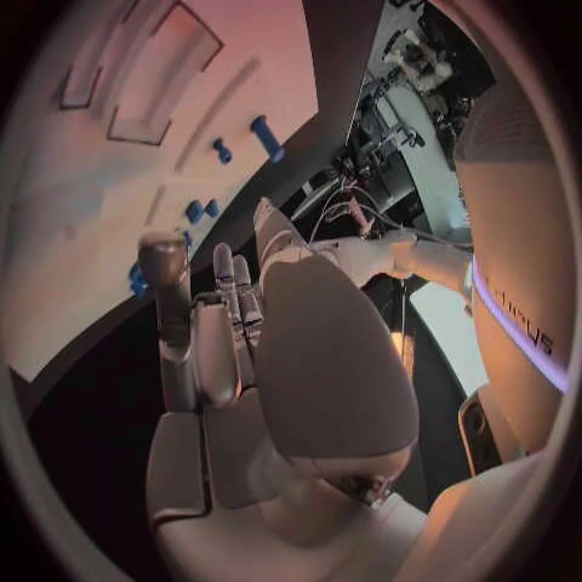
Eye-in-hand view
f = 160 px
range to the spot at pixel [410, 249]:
15 in
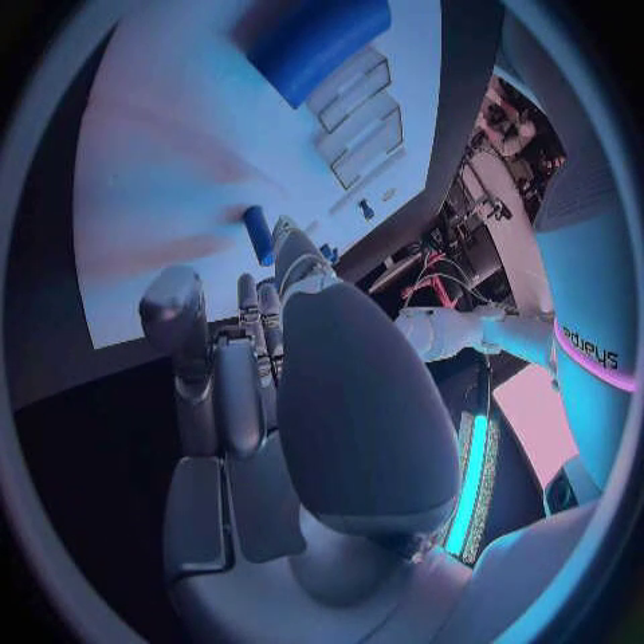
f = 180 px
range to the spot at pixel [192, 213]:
4 in
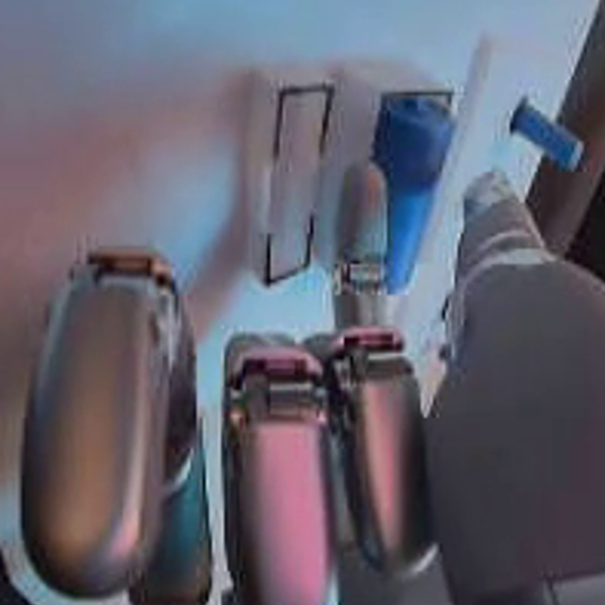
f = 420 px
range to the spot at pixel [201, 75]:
4 in
